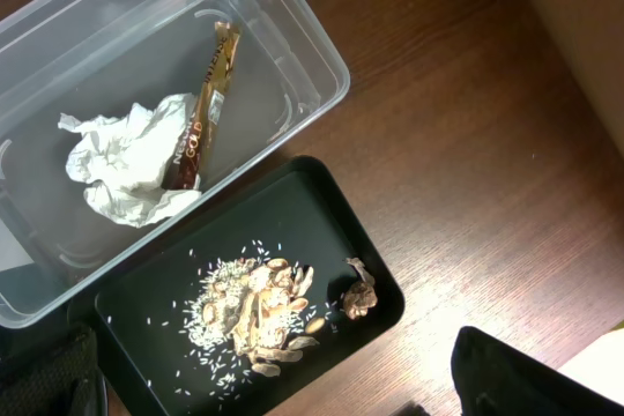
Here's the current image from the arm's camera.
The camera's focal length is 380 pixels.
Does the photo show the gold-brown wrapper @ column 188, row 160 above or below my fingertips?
The gold-brown wrapper @ column 188, row 160 appears above the fingertips in the photo.
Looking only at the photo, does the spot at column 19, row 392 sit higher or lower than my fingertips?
The spot at column 19, row 392 is lower in the photo.
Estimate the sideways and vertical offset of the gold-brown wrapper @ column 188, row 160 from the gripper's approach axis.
Go 3.0 in to the left and 1.1 in down.
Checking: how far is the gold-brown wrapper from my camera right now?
Roughly 13.1 in from the viewpoint.
